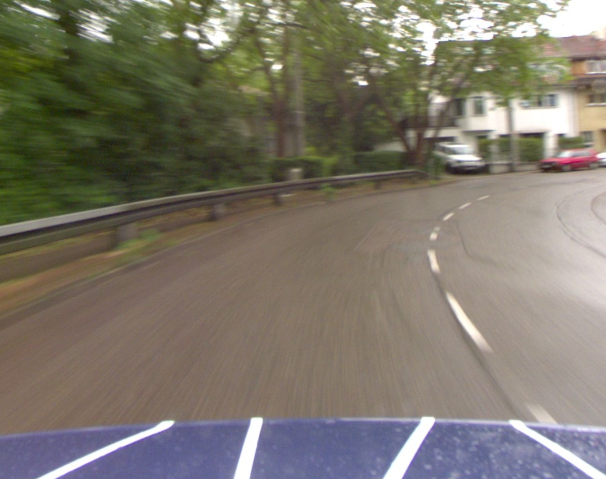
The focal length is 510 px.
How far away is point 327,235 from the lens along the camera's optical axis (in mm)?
11729

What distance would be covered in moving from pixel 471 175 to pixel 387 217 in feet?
74.4

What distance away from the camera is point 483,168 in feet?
114

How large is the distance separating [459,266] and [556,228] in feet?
17.4

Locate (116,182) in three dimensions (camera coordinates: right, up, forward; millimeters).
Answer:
(-4818, 1459, 12517)

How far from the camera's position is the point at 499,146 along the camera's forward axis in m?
35.0

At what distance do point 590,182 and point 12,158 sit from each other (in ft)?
87.2

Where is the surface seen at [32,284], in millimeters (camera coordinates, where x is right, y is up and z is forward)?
(-3597, -590, 6548)

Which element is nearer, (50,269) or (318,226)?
(50,269)

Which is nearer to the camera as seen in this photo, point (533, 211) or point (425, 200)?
point (533, 211)

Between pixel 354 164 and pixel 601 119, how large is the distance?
23.4 meters

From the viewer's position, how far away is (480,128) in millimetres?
38493

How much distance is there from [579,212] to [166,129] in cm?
1195

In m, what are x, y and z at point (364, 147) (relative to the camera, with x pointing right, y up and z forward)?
(4.83, 7.60, 41.42)

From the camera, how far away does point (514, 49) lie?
2533cm

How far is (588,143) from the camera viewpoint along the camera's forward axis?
1488 inches

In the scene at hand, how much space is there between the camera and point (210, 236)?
34.6 ft

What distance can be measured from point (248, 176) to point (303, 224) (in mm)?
4904

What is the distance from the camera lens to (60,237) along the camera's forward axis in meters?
6.45

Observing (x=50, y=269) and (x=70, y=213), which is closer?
(x=50, y=269)

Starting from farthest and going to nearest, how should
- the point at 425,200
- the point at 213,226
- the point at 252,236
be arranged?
the point at 425,200, the point at 213,226, the point at 252,236

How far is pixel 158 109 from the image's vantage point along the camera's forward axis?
39.3ft

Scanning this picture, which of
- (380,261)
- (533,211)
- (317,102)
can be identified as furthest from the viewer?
(317,102)
